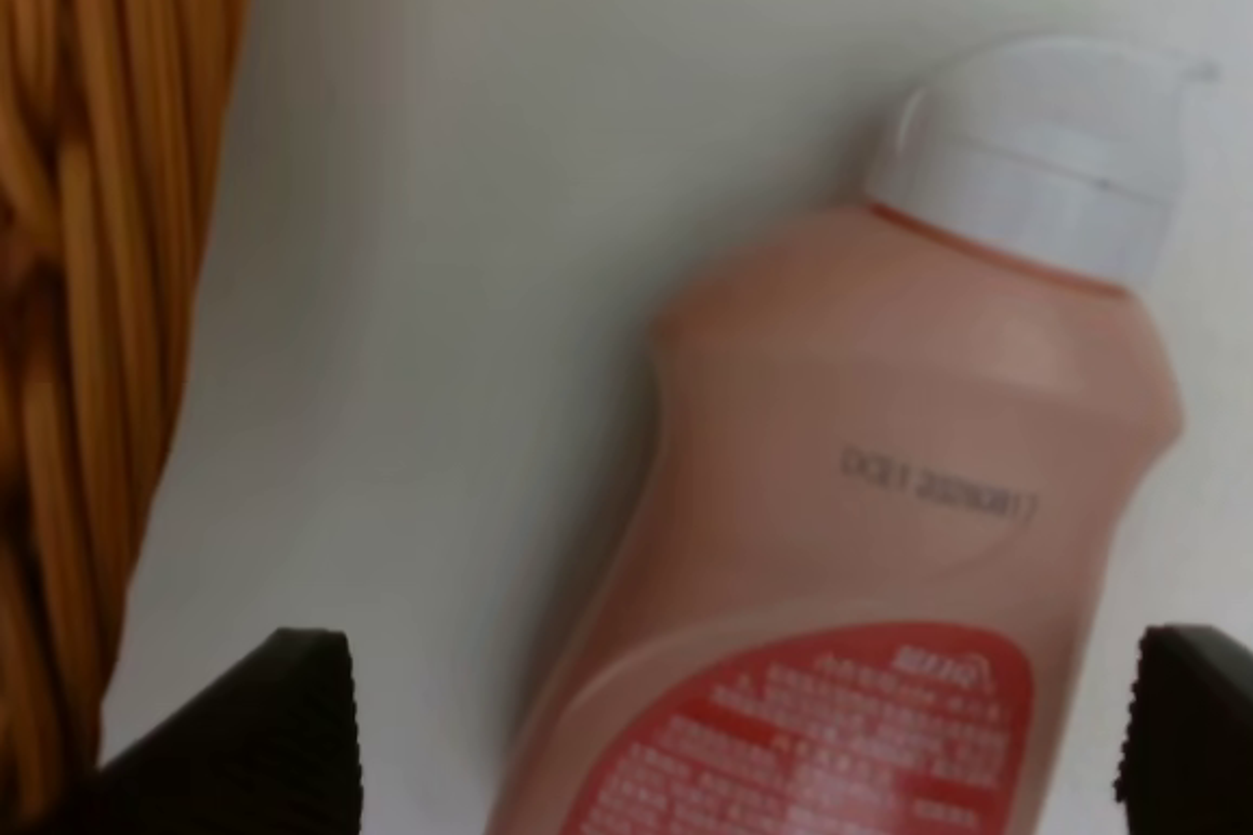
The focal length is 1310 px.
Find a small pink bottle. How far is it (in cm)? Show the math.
Position in the image: (819, 669)
Edge pixels: (663, 406), (1106, 554)
Size in pixels = sqrt((1106 - 663)^2 + (554 - 406)^2) = 467 px
Actual size ≈ 4.1 cm
Depth = focal length * actual size / size in pixels = 1310 * 4.1 / 467 = 11.5 cm
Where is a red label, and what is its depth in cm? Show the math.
Position in the image: (853, 745)
Edge pixels: (613, 744), (1024, 744)
Size in pixels = 1024 - 613 = 411 px
Actual size ≈ 3.7 cm
Depth = focal length * actual size / size in pixels = 1310 * 3.7 / 411 = 11.8 cm
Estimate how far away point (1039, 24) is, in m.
0.13
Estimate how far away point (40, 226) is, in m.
0.08
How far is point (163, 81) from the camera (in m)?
0.09
